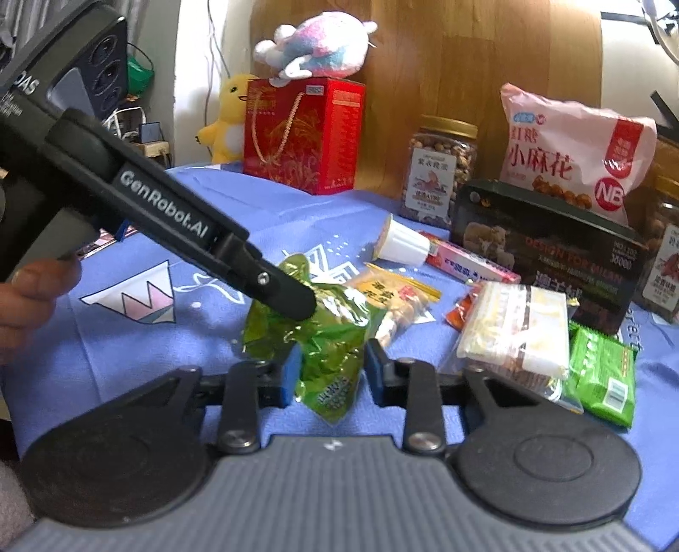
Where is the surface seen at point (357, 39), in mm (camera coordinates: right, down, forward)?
(43, -385, 417)

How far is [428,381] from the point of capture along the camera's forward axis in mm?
82

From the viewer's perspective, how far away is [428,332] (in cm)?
21.1

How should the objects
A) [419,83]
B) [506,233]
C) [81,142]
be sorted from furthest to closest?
[419,83] → [506,233] → [81,142]

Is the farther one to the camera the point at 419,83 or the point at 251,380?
the point at 419,83

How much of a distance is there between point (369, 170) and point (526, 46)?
1.214 feet

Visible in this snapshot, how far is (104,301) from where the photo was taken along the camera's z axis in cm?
20.5

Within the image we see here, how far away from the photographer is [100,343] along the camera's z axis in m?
0.166

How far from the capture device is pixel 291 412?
0.481 ft

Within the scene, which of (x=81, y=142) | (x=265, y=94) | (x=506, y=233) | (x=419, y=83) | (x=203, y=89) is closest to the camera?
(x=81, y=142)

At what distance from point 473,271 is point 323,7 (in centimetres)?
60.4

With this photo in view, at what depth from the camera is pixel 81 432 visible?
0.046 metres

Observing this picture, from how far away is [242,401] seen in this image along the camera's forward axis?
0.232 ft

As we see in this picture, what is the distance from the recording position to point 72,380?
0.135 m

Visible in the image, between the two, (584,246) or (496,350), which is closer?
(496,350)

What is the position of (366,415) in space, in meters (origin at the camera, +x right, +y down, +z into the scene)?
(0.017, 0.070, 0.145)

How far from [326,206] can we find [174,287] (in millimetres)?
255

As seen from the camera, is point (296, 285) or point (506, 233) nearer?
point (296, 285)

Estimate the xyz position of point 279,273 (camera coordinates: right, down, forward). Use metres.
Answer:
(-0.024, 0.000, 0.142)

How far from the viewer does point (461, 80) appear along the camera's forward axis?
406mm

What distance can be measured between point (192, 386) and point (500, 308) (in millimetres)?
178

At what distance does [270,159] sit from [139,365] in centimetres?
46.9
